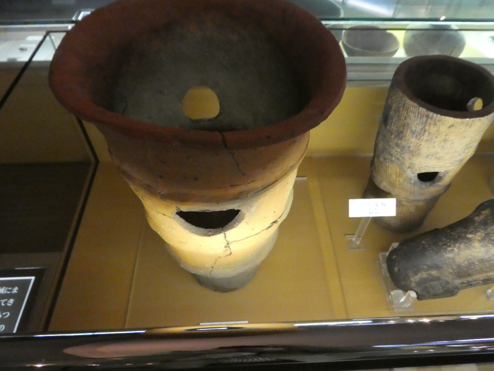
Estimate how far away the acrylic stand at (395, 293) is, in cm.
78.2
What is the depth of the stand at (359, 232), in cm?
81.5
